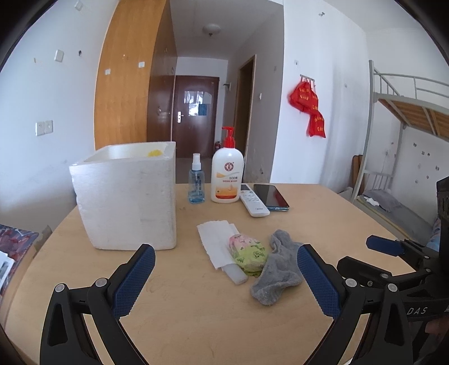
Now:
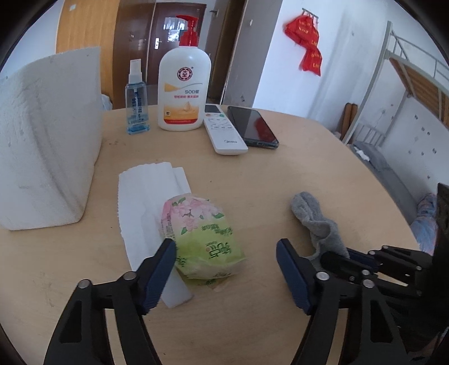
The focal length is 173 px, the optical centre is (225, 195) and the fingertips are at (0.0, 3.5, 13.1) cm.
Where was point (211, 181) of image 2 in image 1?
[250, 230]
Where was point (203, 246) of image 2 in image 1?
[251, 253]
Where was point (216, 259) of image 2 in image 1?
[258, 258]
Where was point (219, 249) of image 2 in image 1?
[259, 254]
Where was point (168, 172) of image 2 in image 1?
[227, 225]
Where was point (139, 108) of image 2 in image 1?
[199, 187]
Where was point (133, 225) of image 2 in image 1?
[214, 247]
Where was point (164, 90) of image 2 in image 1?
[216, 176]
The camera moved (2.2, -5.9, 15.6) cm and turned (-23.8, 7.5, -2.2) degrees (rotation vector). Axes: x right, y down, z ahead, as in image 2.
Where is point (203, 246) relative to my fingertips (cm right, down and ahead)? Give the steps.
Same point in image 1: (251, 253)
Lens distortion: too large to triangulate
Depth: about 12.2 cm
Right of the camera = (x - centre x) * depth / focal length = (203 - 225) * 12.2 / 173 = -1.6 cm
Down from the camera = (y - centre y) * depth / focal length = (246 - 195) * 12.2 / 173 = 3.6 cm
Offset = (right, down, depth) - fingertips = (-1.6, 3.6, 12.2) - (0.0, 3.5, 13.1) = (-1.6, 0.1, -0.9) cm
Between the fingers? yes
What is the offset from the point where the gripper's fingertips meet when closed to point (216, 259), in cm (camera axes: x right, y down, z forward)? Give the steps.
Same point in image 1: (258, 258)
Lens distortion: small
Corrected for the turn = (258, 258) rotated by (23.8, -7.5, 2.2) degrees = (233, 184)
Disparity in y = 184 - 259 = -75 px
Pixels from centre = 184 - 195 = -11 px
Depth = (focal length * move down - pixels from centre * move ahead) / disparity = (173 * (-5.9) - (-11) * 15.6) / (-75) = (-1020.7 - (-171.6)) / (-75) = -849.1 / (-75) = 11.3 cm
Right of the camera: about -0.6 cm
Down from the camera: about 4.4 cm
Offset = (right, down, depth) - fingertips = (-0.6, 4.4, 11.3) - (0.0, 3.5, 13.1) = (-0.6, 0.9, -1.8) cm
Between the fingers? yes
